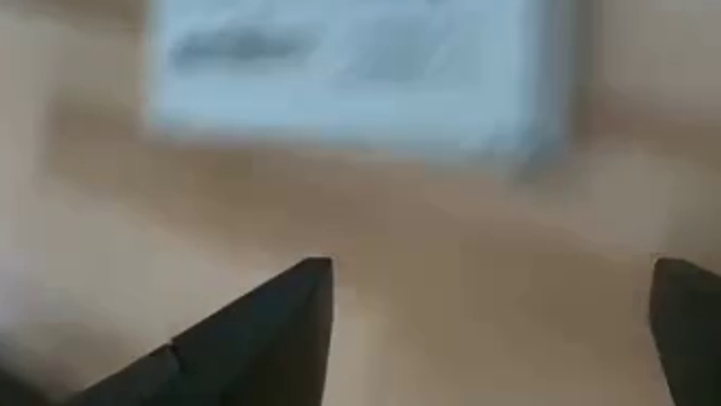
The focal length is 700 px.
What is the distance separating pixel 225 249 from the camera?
16.1 centimetres

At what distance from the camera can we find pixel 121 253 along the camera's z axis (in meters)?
0.181

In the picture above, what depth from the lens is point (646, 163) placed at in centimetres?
10.8

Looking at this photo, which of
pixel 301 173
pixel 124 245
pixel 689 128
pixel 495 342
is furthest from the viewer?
pixel 124 245

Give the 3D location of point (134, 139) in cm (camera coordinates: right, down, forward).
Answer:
(-5.4, -1.6, 17.4)

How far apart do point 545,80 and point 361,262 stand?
5.3cm

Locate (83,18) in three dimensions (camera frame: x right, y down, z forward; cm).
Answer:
(-7.0, -4.7, 18.1)

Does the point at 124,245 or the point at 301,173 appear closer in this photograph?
the point at 301,173

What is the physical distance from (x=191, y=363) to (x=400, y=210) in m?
0.068

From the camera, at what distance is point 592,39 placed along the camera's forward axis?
0.110 meters

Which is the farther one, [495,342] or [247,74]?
[247,74]

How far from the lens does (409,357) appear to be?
0.450 ft

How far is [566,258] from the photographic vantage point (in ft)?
0.383

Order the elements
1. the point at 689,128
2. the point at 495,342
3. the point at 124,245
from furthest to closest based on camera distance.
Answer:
the point at 124,245
the point at 495,342
the point at 689,128

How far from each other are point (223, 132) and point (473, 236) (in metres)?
0.062

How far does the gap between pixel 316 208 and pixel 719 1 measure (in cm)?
8.4

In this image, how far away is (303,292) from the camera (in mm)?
92

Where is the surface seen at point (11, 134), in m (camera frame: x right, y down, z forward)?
(-0.096, -0.019, 0.202)

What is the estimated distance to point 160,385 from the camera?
2.67 inches

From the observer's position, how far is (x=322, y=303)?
0.100 meters

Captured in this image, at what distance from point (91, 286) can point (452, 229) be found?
0.106 meters

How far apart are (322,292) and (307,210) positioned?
0.049 meters

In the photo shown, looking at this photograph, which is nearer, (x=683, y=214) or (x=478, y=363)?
(x=683, y=214)
